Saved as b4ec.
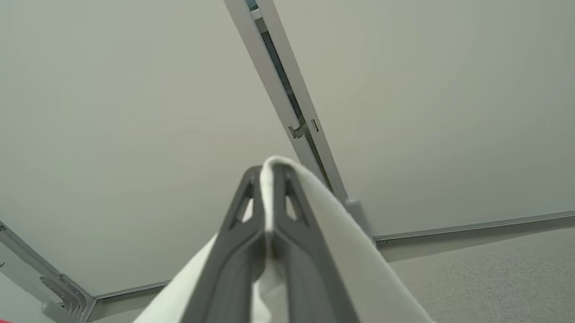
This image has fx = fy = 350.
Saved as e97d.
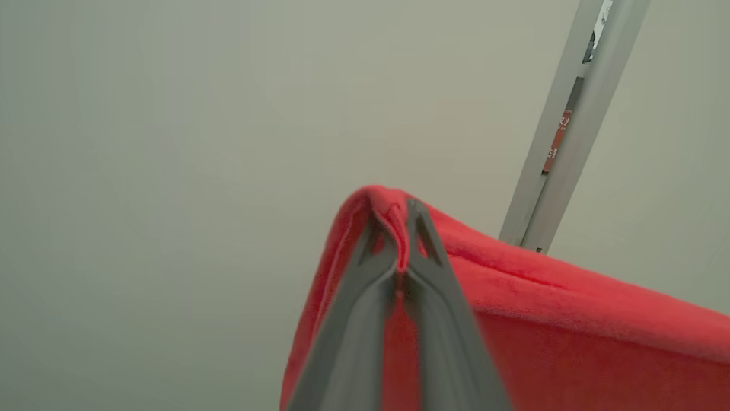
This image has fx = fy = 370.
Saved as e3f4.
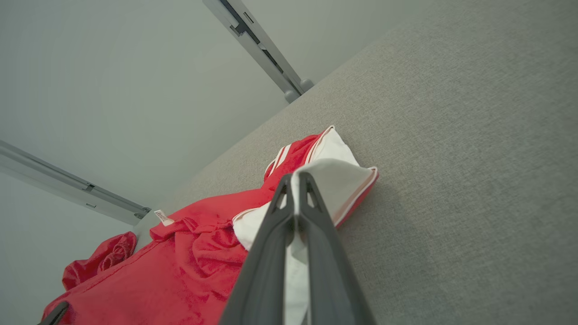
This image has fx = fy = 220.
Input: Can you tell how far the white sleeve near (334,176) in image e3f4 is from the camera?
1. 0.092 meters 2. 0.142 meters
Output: 2
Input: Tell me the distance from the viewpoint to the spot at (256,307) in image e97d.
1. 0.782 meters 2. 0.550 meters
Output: 2
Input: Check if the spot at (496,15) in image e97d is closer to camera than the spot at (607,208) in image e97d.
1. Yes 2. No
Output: 1
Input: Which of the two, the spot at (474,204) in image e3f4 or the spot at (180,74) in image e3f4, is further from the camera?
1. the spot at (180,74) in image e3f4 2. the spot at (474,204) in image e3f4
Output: 1
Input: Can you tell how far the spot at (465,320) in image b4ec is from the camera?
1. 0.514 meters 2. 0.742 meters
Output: 1
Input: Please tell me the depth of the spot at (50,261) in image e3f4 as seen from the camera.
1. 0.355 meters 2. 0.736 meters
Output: 2
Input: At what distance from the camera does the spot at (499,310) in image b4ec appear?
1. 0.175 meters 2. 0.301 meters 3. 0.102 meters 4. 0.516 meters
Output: 4
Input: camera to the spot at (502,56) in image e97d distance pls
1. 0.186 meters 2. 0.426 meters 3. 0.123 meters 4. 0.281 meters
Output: 2
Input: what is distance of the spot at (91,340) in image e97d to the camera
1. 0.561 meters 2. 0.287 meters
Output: 1
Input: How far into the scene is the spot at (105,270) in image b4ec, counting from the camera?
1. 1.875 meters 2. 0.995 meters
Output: 2
